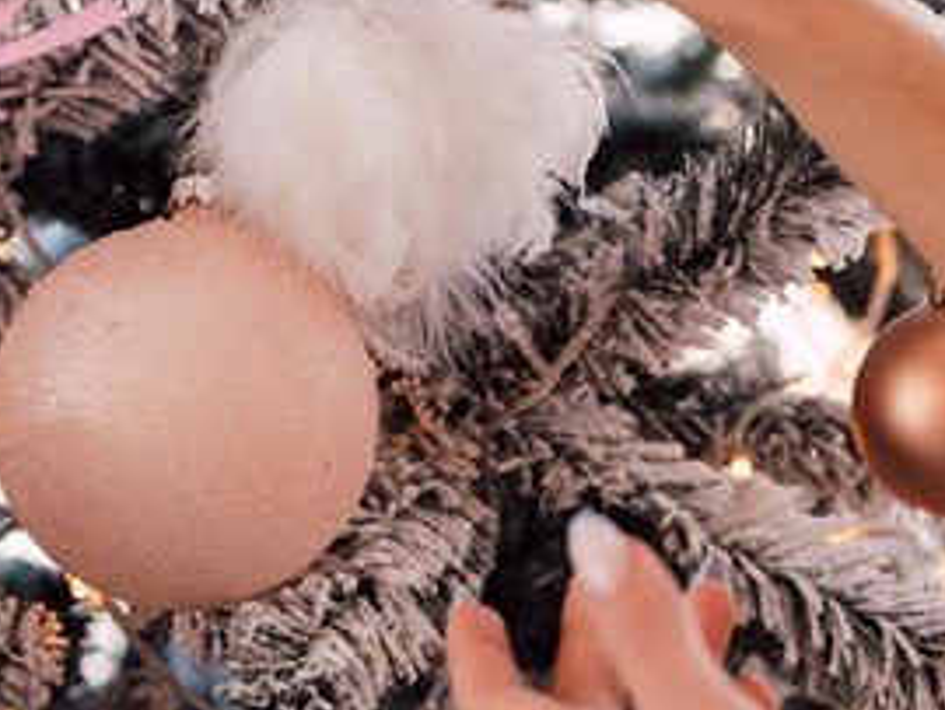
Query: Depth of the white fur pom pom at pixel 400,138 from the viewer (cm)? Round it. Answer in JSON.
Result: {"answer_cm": 114}
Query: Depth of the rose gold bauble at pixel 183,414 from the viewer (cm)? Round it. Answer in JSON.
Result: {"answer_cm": 111}
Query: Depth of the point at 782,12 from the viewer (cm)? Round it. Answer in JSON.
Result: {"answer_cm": 108}
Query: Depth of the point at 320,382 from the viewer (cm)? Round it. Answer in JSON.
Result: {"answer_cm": 113}
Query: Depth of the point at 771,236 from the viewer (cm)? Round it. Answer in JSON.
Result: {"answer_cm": 126}
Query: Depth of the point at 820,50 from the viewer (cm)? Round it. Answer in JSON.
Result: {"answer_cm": 107}
